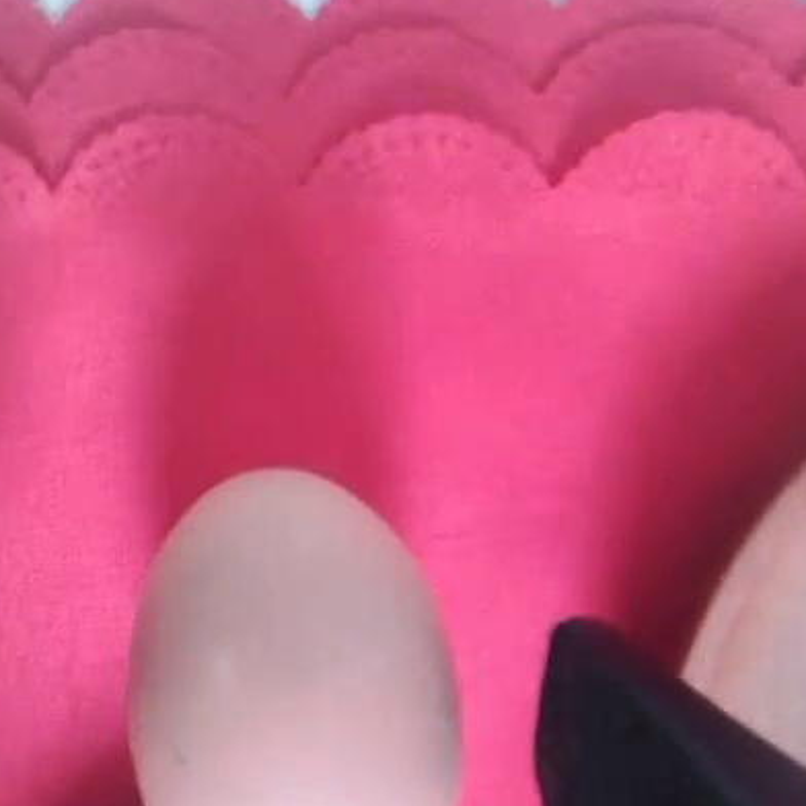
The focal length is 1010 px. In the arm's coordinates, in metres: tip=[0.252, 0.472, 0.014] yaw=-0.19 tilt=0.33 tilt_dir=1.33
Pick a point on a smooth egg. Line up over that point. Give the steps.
Smooth egg: pixel (297, 695)
Where the gripper would land: (272, 692)
Gap right in the picture ≈ 0.001 m
Gap up in the picture ≈ 0.004 m
Picture right, in the arm's axes = (cos(yaw), sin(yaw)) = (cos(-0.19), sin(-0.19)) = (0.982, -0.189)
Picture up, in the arm's axes = (-sin(yaw), cos(yaw)) = (0.189, 0.982)
Move = gap right * picture right + gap up * picture up = 0.001 * (0.982, -0.189) + 0.004 * (0.189, 0.982) = (0.002, 0.004) m
New position = tip + move = (0.252, 0.472) + (0.002, 0.004) = (0.254, 0.476) m
Distance to move = sqrt(0.002^2 + 0.004^2) = 0.004 m
Already lined up (within 0.02 m)? 0.004 < 0.02, so yes
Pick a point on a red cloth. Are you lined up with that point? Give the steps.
Red cloth: pixel (484, 253)
Where the gripper would land: (272, 692)
Gap right in the picture ≈ 0.032 m
Gap up in the picture ≈ 0.057 m
Picture right, in the arm's axes = (cos(yaw), sin(yaw)) = (cos(-0.19), sin(-0.19)) = (0.982, -0.189)
Picture up, in the arm's axes = (-sin(yaw), cos(yaw)) = (0.189, 0.982)
Move = gap right * picture right + gap up * picture up = 0.032 * (0.982, -0.189) + 0.057 * (0.189, 0.982) = (0.042, 0.050) m
New position = tip + move = (0.252, 0.472) + (0.042, 0.050) = (0.294, 0.522) m
Distance to move = sqrt(0.042^2 + 0.050^2) = 0.065 m
Lined up (within 0.02 m)? 0.065 >= 0.02, so no
